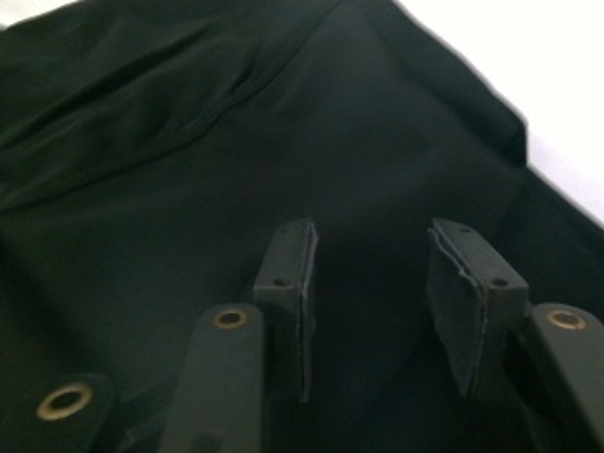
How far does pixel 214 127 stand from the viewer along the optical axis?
0.170m

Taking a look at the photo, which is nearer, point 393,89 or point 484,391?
point 484,391

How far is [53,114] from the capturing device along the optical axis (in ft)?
0.612

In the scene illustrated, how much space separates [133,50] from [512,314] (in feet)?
0.657

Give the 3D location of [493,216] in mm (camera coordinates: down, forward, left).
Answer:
(-3, 130, -63)

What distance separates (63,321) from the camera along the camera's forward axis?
0.123 meters

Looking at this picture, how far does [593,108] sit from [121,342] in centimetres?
19.7

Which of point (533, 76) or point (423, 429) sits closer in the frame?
point (423, 429)

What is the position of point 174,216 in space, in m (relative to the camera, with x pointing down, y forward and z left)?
(-0.004, 0.145, 0.043)

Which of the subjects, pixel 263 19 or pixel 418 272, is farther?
pixel 263 19

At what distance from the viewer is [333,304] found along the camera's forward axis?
0.391 feet

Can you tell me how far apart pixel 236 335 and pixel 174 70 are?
156mm

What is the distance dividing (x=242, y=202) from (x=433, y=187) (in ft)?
0.219

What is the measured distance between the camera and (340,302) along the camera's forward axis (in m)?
0.119

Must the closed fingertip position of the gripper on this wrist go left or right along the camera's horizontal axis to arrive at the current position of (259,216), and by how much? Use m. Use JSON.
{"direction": "left", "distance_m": 0.032}

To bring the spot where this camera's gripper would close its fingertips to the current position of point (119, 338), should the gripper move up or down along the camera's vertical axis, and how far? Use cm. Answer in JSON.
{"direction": "down", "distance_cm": 2.4}

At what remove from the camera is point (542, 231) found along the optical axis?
0.128 m

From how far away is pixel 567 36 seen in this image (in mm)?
187

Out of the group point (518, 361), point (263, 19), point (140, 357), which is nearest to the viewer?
point (518, 361)

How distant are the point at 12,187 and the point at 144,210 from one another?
5.9 centimetres

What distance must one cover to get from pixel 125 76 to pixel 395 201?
138 millimetres

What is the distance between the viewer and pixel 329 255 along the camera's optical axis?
0.418 ft

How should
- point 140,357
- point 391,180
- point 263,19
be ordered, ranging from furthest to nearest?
point 263,19
point 391,180
point 140,357

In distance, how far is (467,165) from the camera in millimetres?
146

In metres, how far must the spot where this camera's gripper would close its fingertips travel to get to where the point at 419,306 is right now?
0.025

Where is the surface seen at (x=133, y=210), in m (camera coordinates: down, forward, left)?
(-0.006, 0.149, 0.059)

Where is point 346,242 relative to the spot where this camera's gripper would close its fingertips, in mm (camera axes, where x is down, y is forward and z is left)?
(-1, 17, 4)
